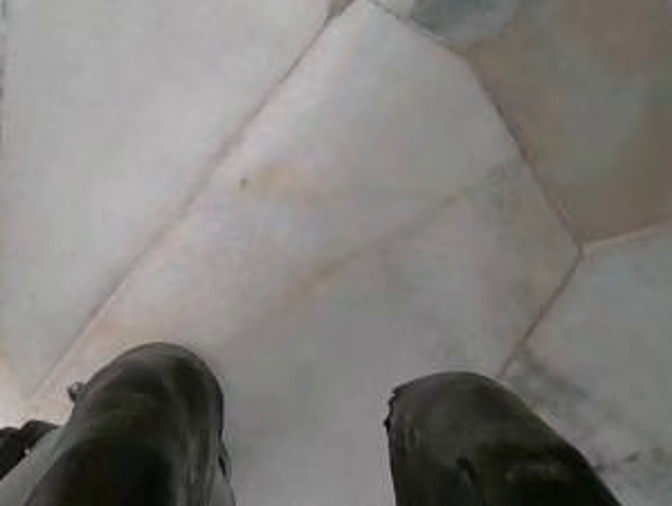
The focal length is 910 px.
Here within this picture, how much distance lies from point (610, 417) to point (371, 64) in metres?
0.306

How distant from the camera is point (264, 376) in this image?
2.068ft

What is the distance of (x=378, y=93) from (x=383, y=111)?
1.2cm

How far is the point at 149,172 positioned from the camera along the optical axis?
24.27 inches

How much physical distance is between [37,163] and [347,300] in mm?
233

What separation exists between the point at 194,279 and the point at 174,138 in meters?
0.097

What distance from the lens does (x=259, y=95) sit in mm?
627

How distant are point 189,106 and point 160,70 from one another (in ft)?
0.101

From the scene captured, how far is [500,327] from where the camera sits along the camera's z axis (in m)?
0.657

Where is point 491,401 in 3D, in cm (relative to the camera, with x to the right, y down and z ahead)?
(1.4, 1.4, 8.5)

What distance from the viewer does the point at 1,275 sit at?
0.601m

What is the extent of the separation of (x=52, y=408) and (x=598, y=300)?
0.396 metres

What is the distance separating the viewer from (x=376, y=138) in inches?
25.19

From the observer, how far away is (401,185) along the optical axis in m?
0.644

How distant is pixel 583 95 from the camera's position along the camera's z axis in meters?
0.658

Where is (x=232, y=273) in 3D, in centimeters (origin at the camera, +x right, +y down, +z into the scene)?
(-7.4, 1.5, 62.6)

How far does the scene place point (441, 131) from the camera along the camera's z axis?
0.647 m

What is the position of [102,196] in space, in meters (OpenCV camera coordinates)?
(-0.161, -0.038, 0.611)
